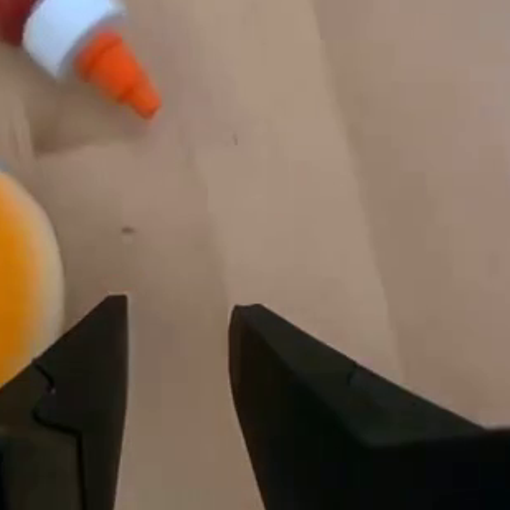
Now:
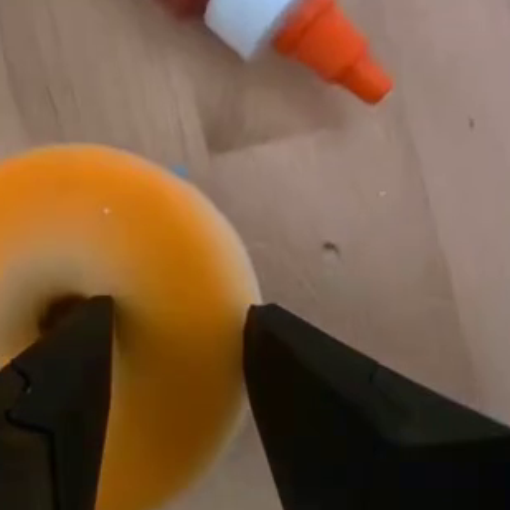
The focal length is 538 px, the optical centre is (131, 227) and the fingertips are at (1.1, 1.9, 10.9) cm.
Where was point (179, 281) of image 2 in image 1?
out of view
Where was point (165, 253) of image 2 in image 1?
out of view
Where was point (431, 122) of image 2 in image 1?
[205, 136]
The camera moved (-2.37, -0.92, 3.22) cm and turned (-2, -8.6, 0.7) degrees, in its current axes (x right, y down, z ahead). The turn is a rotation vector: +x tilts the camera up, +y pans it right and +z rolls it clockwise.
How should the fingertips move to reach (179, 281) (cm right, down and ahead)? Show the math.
Same point in image 1: out of view, so can't triangulate
Estimated depth ≈ 10.5 cm
Right of the camera = (x − centre x) × depth ÷ focal length = (179 − 131) × 10.5 ÷ 538 = 0.9 cm
Down from the camera = (y − centre y) × depth ÷ focal length = (281 − 227) × 10.5 ÷ 538 = 1.1 cm
Offset = (right, down, depth) − fingertips = (0.9, 1.1, 10.5) − (1.1, 1.9, 10.9) = (-0.2, -0.8, -0.4) cm
Would closing now pinch that exact spot? yes
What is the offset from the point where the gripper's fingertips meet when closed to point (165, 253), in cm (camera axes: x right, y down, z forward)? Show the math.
Same point in image 1: out of view, so can't triangulate
Estimated depth ≈ 10.6 cm
Right of the camera = (x − centre x) × depth ÷ focal length = (165 − 131) × 10.6 ÷ 538 = 0.7 cm
Down from the camera = (y − centre y) × depth ÷ focal length = (253 − 227) × 10.6 ÷ 538 = 0.5 cm
Offset = (right, down, depth) − fingertips = (0.7, 0.5, 10.6) − (1.1, 1.9, 10.9) = (-0.4, -1.4, -0.3) cm
Would closing now pinch that exact spot? maybe
